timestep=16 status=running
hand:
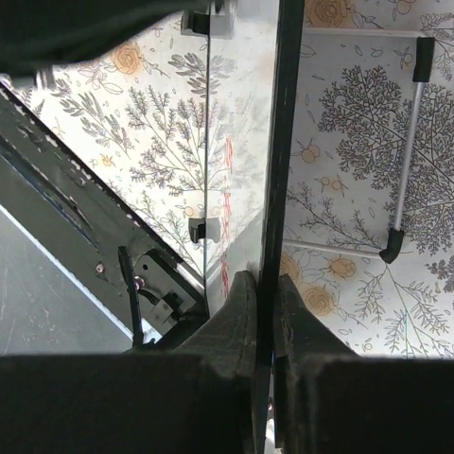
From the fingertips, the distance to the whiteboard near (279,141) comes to 2 inches.
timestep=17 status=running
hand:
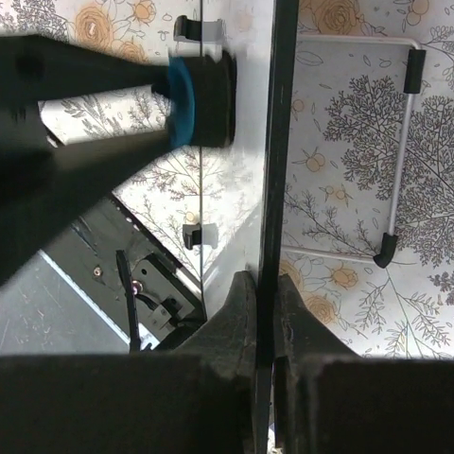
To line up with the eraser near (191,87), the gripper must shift left.
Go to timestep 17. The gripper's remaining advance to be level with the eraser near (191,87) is 2 inches.
